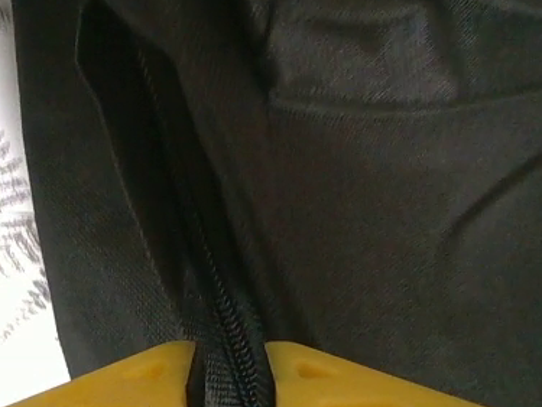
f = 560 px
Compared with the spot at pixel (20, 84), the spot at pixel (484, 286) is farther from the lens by 81 mm.
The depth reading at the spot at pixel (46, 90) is 157 mm.
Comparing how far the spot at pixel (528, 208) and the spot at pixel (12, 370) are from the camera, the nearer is the spot at pixel (12, 370).
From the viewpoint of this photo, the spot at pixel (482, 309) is 243 mm away.
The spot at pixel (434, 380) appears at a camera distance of 233 mm.
